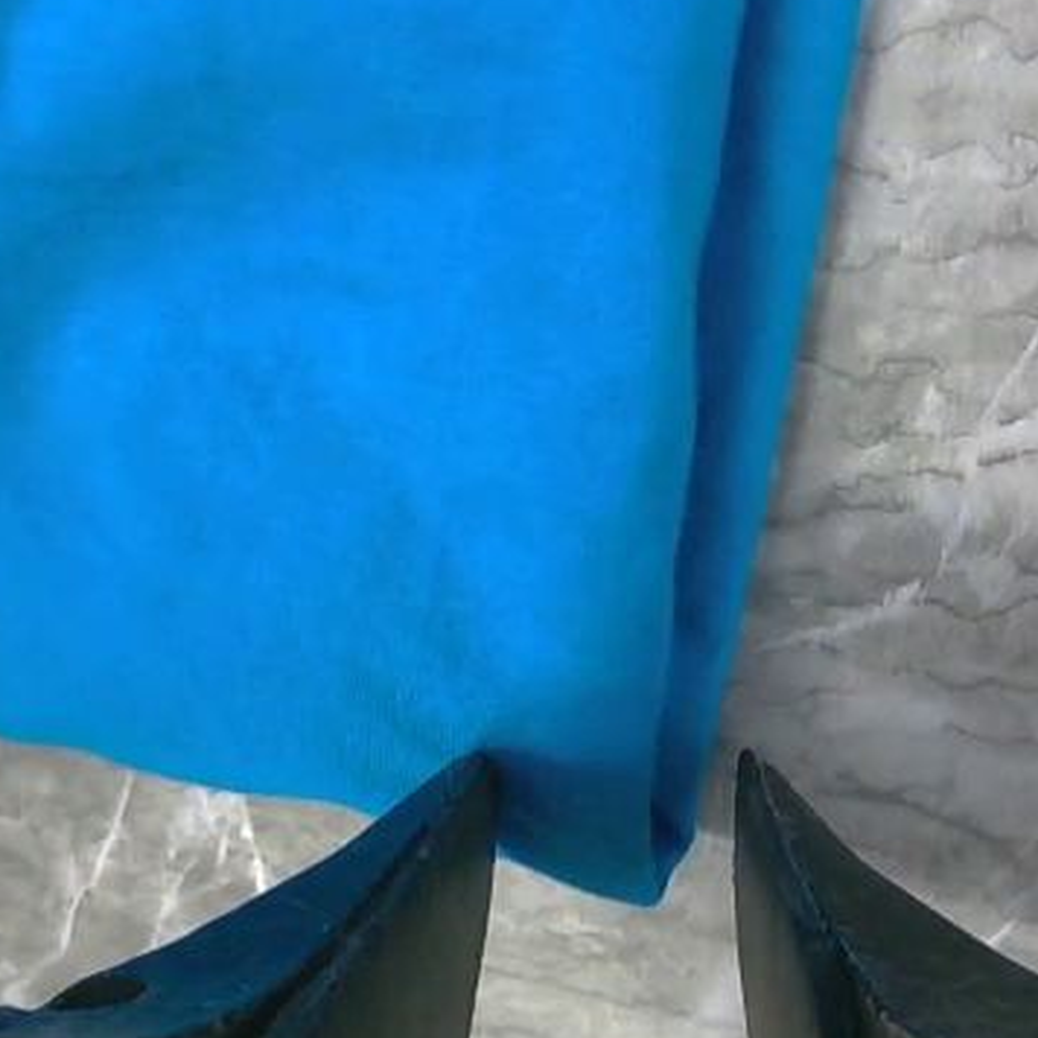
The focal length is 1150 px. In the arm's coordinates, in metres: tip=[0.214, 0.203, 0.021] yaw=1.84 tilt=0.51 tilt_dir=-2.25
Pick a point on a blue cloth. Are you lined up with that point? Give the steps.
Blue cloth: pixel (240, 363)
Going straight down, the gripper lands at: (609, 789)
Offset right in the image ≈ -0.046 m
Offset up in the image ≈ 0.052 m
Image right, in the arm's axes = (cos(yaw), sin(yaw)) = (cos(1.84), sin(1.84)) = (-0.266, 0.964)
Image up, in the arm's axes = (-sin(yaw), cos(yaw)) = (-0.964, -0.266)
Move = offset right * image right + offset up * image up = -0.046 * (-0.266, 0.964) + 0.052 * (-0.964, -0.266) = (-0.038, -0.058) m
New position = tip + move = (0.214, 0.203) + (-0.038, -0.058) = (0.176, 0.145) m
Length of the move = sqrt((-0.038)^2 + (-0.058)^2) = 0.069 m
Lined up (within 0.02 m)? 0.069 >= 0.02, so no
